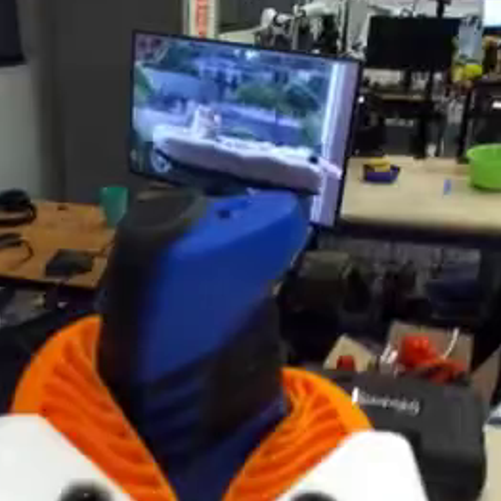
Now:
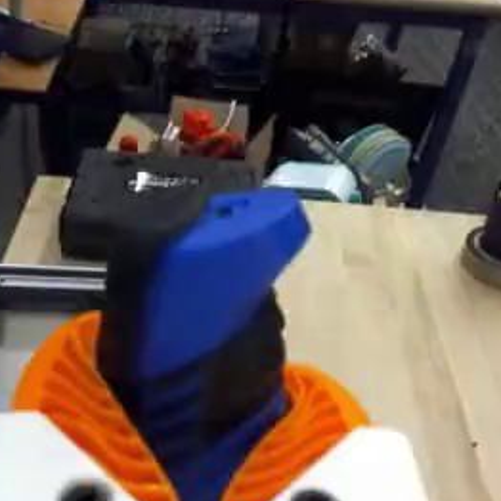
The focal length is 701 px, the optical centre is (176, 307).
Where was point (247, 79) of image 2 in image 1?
[467, 313]
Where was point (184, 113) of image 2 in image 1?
[403, 338]
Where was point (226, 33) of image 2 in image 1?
[445, 269]
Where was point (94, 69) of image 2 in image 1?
[312, 295]
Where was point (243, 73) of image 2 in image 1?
[463, 307]
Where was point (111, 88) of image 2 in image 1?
[329, 312]
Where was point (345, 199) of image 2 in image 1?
out of view
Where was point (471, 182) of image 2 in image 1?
out of view
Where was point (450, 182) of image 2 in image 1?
out of view
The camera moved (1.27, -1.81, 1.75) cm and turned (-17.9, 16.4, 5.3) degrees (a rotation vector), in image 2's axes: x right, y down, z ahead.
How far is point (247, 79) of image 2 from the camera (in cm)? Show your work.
In image 1: (467, 313)
Lens distortion: small
With the camera's turn undone = (467, 313) rotated by (17.9, -16.4, -5.3) degrees = (248, 76)
Disparity in y = 76 − 79 = -3 px, too small to triangulate
Depth by eye ≈ 266.7 cm
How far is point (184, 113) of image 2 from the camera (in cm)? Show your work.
In image 1: (403, 338)
Lens distortion: small
With the camera's turn undone = (403, 338) rotated by (17.9, -16.4, -5.3) degrees = (190, 105)
Disparity in y = 105 − 113 = -8 px, too small to triangulate
Depth by eye ≈ 125.4 cm
